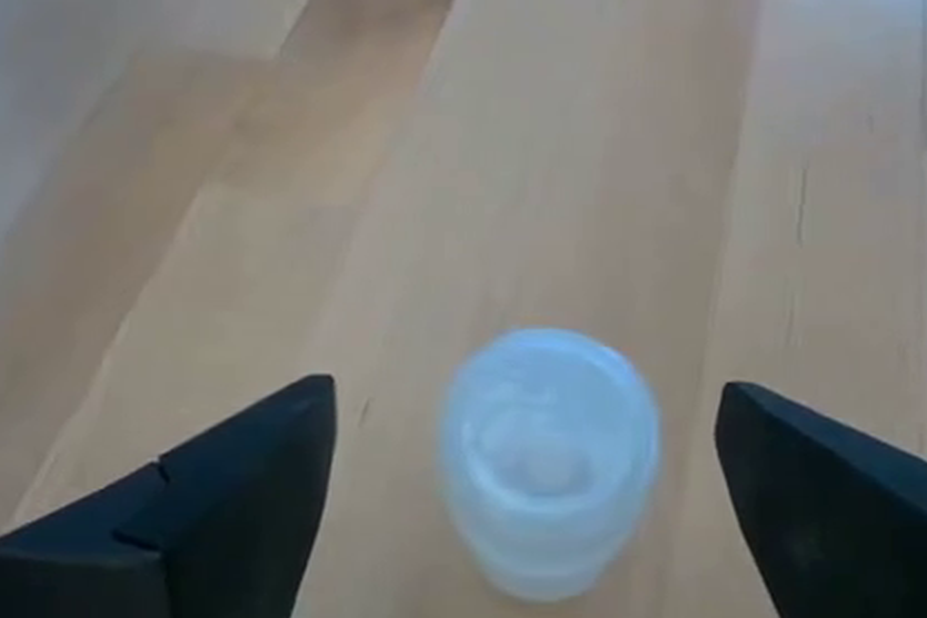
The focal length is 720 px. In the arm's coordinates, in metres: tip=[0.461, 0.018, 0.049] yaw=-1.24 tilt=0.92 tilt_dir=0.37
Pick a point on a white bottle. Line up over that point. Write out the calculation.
White bottle: pixel (550, 441)
Where the gripper would land: (530, 416)
Offset right in the picture: about 0.003 m
Offset up in the picture: about -0.007 m
Picture right, in the arm's axes = (cos(yaw), sin(yaw)) = (cos(-1.24), sin(-1.24)) = (0.325, -0.946)
Picture up, in the arm's axes = (-sin(yaw), cos(yaw)) = (0.946, 0.325)
Move = offset right * picture right + offset up * picture up = 0.003 * (0.325, -0.946) + (-0.007) * (0.946, 0.325) = (-0.006, -0.005) m
New position = tip + move = (0.461, 0.018) + (-0.006, -0.005) = (0.455, 0.013) m
Distance to move = sqrt((-0.006)^2 + (-0.005)^2) = 0.008 m
Lined up already (within 0.02 m)? 0.008 < 0.02, so yes
